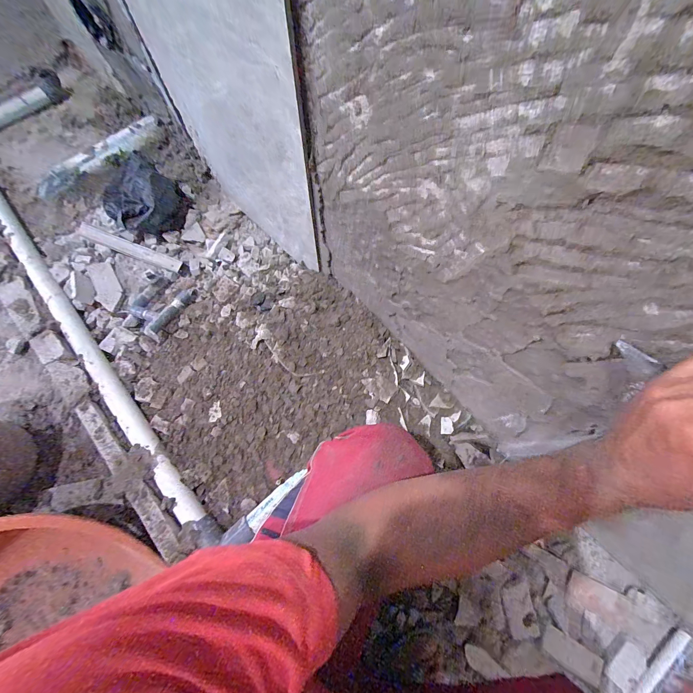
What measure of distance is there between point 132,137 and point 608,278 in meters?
1.35

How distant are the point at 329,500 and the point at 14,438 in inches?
32.16

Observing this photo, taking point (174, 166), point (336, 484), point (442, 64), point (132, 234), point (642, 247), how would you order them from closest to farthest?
point (642, 247), point (442, 64), point (336, 484), point (132, 234), point (174, 166)

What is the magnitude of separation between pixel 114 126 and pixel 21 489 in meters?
1.21

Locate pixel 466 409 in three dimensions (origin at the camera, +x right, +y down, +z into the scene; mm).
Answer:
(279, 146, 694)

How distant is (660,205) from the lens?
0.713 ft

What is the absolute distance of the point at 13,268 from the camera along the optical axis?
89.5 cm

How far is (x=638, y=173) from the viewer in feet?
0.71

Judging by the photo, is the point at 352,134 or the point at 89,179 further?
the point at 89,179

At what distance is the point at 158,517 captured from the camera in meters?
0.62

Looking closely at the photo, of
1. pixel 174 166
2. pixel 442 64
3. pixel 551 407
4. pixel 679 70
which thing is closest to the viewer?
pixel 679 70

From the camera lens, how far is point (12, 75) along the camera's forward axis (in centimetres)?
106.3

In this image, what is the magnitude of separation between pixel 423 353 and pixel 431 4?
52.7cm

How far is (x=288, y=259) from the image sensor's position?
2.852ft

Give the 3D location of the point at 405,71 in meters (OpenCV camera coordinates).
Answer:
(0.057, -0.270, 0.294)

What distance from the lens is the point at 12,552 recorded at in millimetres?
576

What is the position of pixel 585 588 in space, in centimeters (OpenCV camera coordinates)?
(49.4, 50.2, 61.9)

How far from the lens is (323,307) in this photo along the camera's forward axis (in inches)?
28.63

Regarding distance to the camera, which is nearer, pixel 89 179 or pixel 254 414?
pixel 254 414

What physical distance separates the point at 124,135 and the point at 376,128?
107.5 centimetres

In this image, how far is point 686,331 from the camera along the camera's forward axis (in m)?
0.26

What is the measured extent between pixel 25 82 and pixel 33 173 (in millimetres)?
435

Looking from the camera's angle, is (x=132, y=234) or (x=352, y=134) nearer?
(x=352, y=134)
